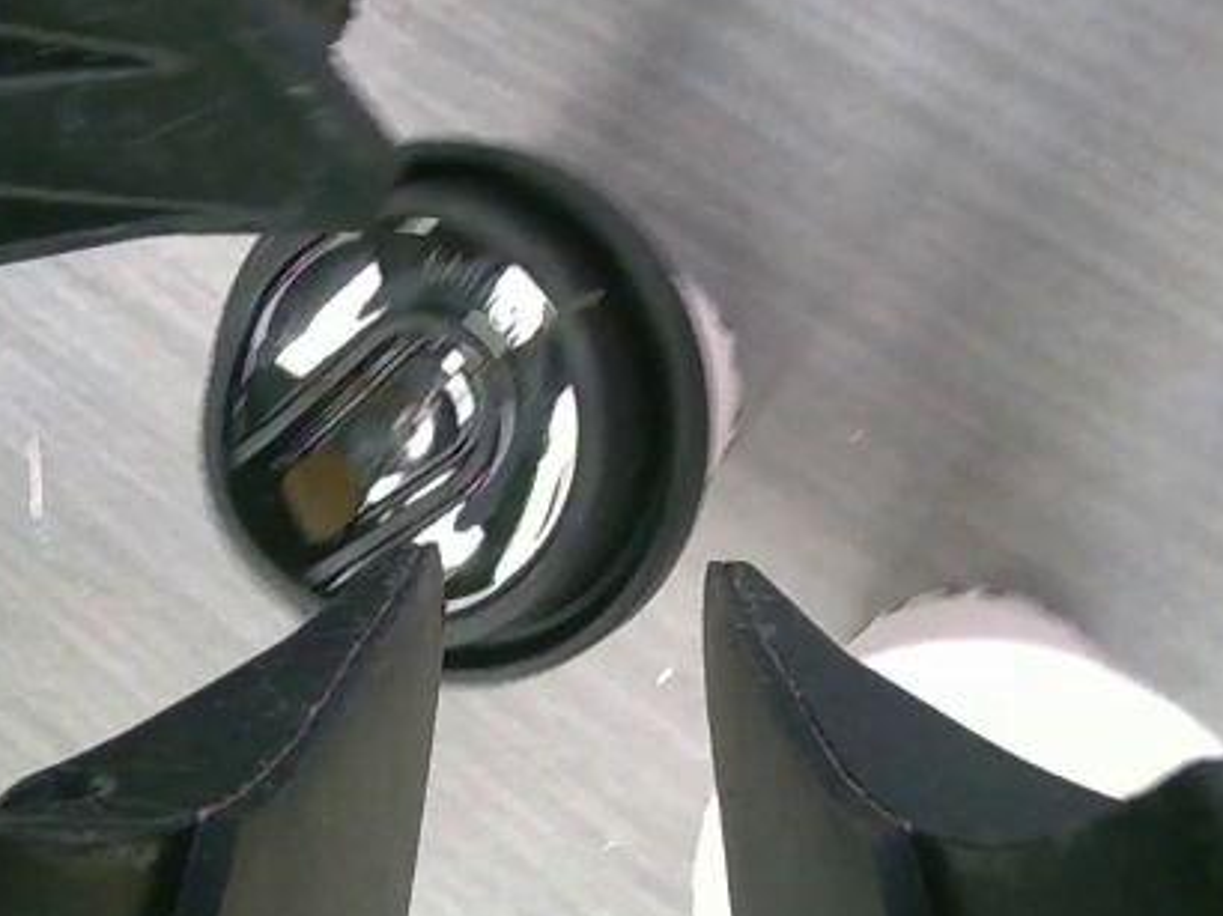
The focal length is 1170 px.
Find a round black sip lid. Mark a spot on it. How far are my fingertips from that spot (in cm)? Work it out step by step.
Where the fingertips would meet: at (567, 593), depth ≈ 14.9 cm
Round black sip lid: at (469, 377), depth ≈ 17.3 cm
Forward = object depth - fingertip depth = 17.3 - 14.9 = 2.4 cm
Right of the fingertips ≈ -1.5 cm
Down from the fingertips ≈ -2.9 cm
Total distance = sqrt(forward^2 + right^2 + down^2) = sqrt(2.4^2 + (-1.5)^2 + (-2.9)^2) = 4.1 cm
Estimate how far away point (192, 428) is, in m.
0.33
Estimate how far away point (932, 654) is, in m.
0.17
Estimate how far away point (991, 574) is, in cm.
27.4
